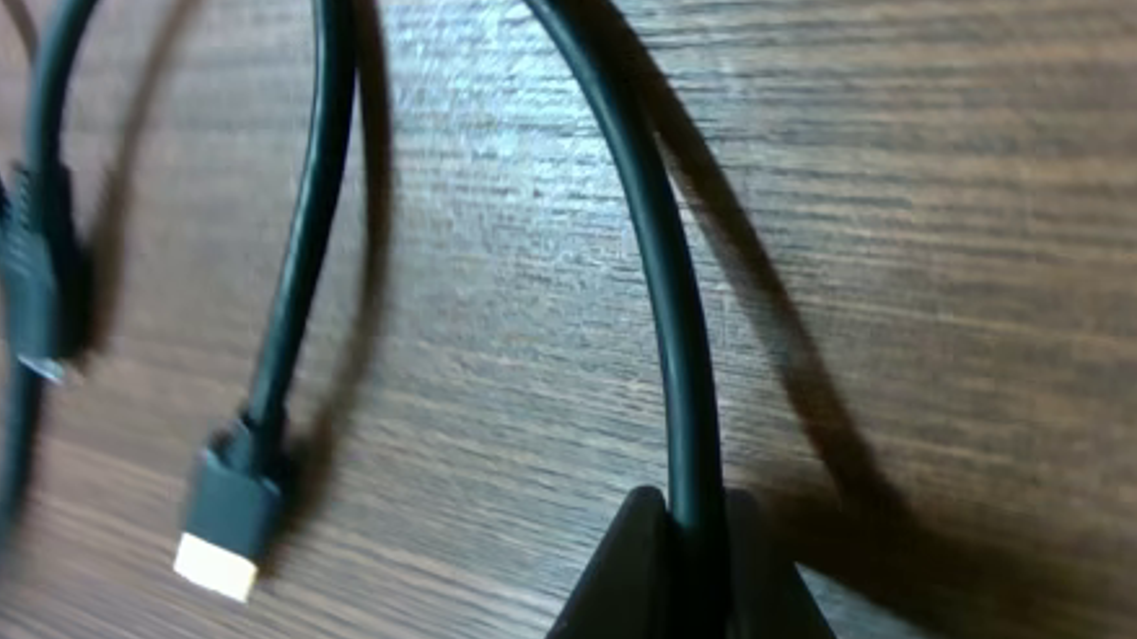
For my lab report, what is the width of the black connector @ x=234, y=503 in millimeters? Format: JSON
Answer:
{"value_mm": 15}
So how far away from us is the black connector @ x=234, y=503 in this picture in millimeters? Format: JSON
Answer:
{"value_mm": 134}
